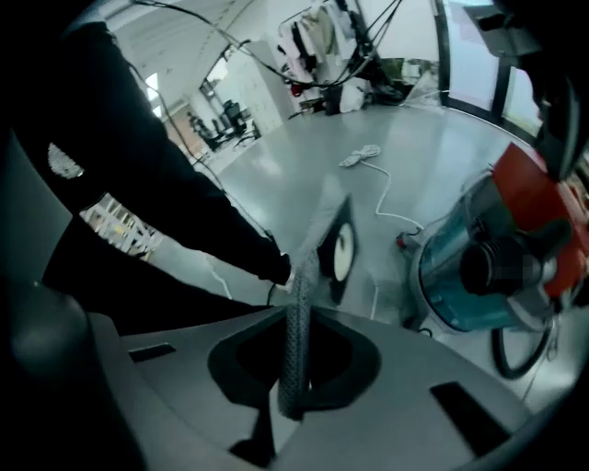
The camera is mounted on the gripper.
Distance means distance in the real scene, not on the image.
Straight-line distance, pixel (291,259) to pixel (318,119): 170 centimetres.
Between pixel (318,119) and pixel (291,259), the greater distance from the camera belongs to pixel (318,119).
Pixel (354,182) sits 64 centimetres from the camera.
Ranking pixel (292,252) and pixel (223,350) by depth, the farther comes out as pixel (292,252).
The distance from the camera to pixel (316,132) is 112 centimetres.
The Euclidean distance from pixel (223,350) to pixel (354,182) measures 74 centimetres.
The camera sees pixel (375,208) at a depth of 53 centimetres.
